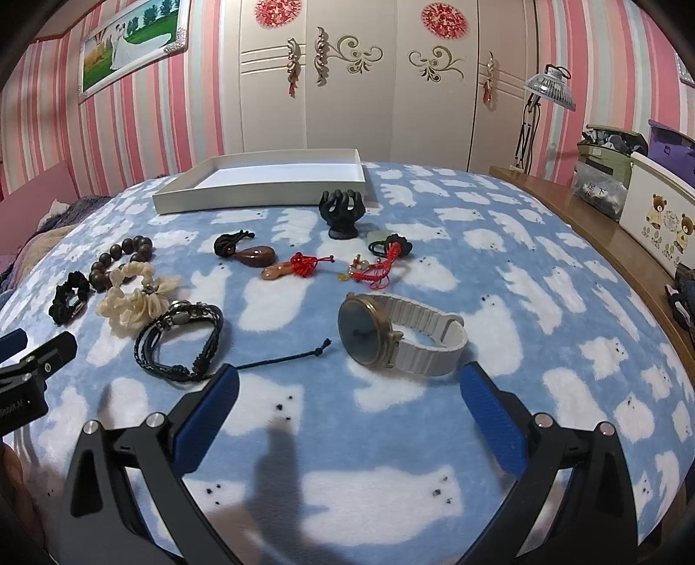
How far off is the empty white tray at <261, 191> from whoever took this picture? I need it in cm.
about 33.0 centimeters

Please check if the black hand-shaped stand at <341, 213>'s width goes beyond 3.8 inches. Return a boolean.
false

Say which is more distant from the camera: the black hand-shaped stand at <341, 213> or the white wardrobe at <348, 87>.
the white wardrobe

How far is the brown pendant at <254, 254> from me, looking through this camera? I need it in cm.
about 23.4 centimeters

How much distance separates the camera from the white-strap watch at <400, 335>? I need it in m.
about 0.139 meters

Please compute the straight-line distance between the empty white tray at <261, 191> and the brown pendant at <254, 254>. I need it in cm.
about 14.1 centimeters

